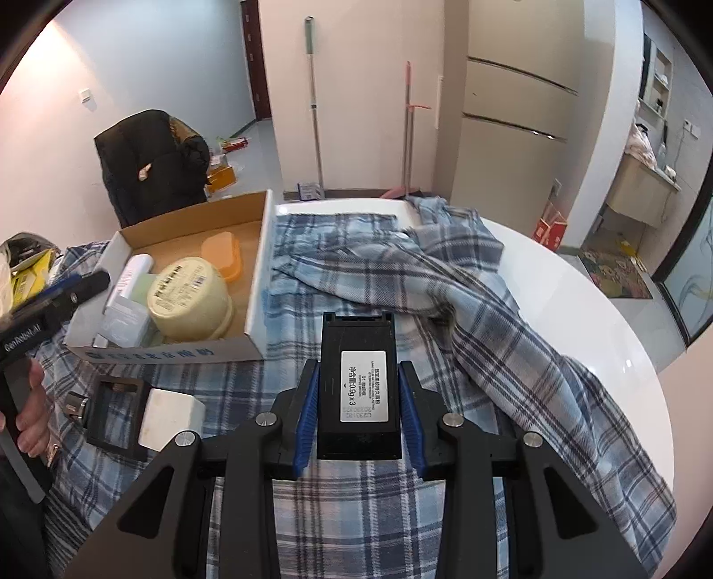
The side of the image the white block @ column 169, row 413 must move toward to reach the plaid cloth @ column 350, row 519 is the right.
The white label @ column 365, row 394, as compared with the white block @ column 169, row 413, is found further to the right in the image.
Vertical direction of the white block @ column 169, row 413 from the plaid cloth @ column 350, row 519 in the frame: up
